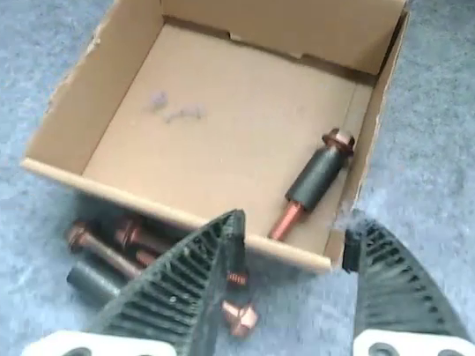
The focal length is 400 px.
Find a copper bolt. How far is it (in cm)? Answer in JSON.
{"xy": [79, 236], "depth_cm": 20.9}
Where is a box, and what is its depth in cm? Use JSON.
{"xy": [283, 52], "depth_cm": 25.8}
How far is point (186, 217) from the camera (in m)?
0.174
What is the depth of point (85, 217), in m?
0.226
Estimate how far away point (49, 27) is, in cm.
27.5
